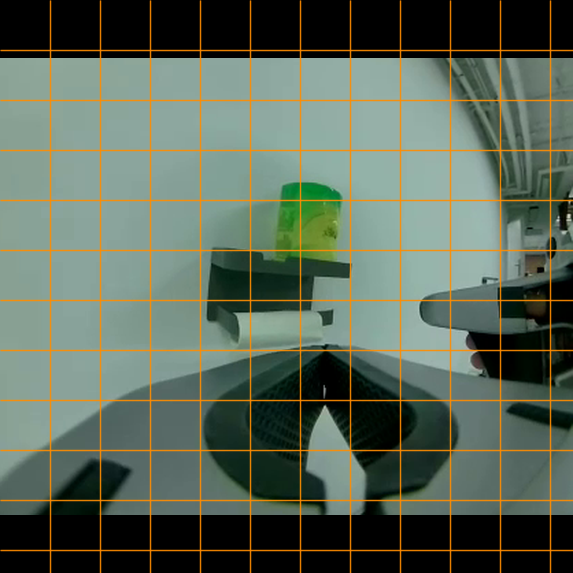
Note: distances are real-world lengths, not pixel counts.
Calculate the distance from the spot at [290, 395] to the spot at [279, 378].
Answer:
Roughly 0.012 m
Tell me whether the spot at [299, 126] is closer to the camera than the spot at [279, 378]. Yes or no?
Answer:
No
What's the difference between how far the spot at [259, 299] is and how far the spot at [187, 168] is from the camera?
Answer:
Roughly 0.081 m
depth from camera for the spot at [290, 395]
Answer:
Roughly 0.087 m
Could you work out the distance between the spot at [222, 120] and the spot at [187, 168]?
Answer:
Roughly 0.090 m
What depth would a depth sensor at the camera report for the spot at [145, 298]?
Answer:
Roughly 0.244 m
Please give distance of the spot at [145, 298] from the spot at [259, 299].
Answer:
Roughly 0.152 m
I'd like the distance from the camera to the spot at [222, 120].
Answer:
Roughly 0.237 m
